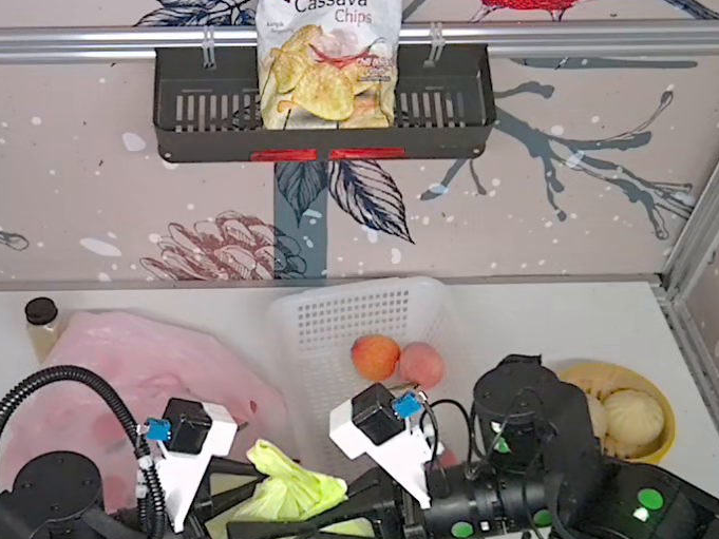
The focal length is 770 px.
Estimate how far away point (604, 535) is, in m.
0.488
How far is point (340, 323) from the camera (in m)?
1.106
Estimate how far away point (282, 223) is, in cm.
120.8
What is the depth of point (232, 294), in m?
1.274
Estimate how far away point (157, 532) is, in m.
0.537
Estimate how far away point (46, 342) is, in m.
1.075
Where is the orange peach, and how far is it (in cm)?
(375, 358), 106.4 cm
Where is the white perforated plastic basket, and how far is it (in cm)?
(316, 325), 110.4 cm
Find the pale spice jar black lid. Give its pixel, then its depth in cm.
(41, 311), 106.8 cm
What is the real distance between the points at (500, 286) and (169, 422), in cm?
82.3
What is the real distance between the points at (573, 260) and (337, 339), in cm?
43.6
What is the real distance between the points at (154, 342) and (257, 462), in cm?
59.4
